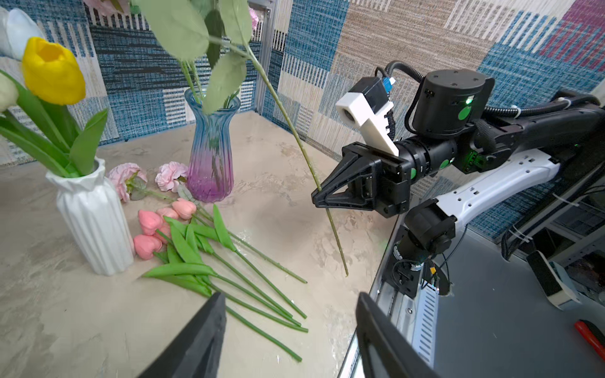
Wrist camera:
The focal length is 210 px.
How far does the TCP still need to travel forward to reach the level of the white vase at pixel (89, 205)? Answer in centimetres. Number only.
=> 15.4
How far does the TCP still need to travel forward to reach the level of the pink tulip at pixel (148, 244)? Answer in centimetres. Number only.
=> 21.1
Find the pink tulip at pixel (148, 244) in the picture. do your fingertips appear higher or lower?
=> lower
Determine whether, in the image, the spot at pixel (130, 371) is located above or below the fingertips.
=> below
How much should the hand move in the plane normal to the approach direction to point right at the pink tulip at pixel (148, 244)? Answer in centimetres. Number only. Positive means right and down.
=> -24.1, 15.8
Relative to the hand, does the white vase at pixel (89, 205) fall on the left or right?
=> left
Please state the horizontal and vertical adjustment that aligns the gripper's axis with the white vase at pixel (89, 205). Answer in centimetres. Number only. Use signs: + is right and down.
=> -24.4, 4.9
